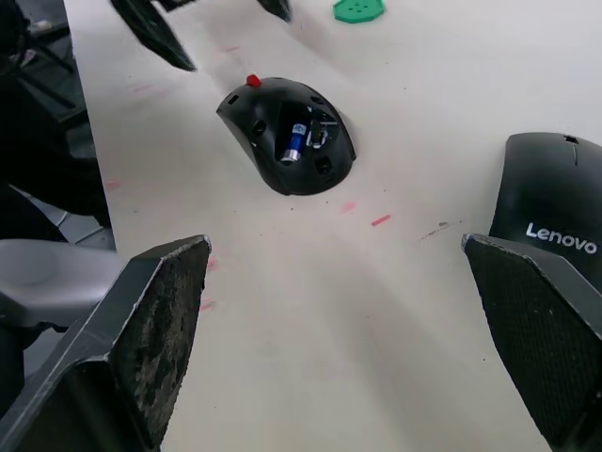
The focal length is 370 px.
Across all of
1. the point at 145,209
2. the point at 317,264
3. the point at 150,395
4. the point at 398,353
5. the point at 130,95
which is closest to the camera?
the point at 150,395

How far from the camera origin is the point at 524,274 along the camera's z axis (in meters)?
0.07

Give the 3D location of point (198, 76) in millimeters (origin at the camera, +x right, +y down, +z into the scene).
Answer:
(-86, -126, 316)

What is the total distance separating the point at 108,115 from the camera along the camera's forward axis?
0.991ft

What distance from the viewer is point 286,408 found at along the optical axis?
154mm

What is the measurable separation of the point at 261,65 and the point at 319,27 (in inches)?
2.82

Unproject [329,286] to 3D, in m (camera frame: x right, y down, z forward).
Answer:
(0.015, 0.032, 0.184)

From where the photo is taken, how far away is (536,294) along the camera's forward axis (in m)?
0.07

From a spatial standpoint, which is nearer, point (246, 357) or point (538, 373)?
point (538, 373)

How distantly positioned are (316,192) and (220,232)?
0.200 ft

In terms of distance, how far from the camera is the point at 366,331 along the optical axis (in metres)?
0.17

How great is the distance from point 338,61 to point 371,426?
10.32 inches

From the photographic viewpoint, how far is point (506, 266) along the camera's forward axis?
8.1 cm

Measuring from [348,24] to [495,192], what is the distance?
21.9 centimetres

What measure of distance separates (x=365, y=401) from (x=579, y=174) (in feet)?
0.48

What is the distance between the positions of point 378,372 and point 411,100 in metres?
0.19

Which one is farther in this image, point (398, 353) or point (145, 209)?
point (145, 209)

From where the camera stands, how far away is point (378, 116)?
25.5cm

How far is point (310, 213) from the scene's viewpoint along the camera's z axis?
214 mm

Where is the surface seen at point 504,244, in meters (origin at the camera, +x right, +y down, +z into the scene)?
(0.049, 0.005, 0.086)

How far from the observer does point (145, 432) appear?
0.06 m

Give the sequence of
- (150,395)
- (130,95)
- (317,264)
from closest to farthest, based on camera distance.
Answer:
(150,395), (317,264), (130,95)
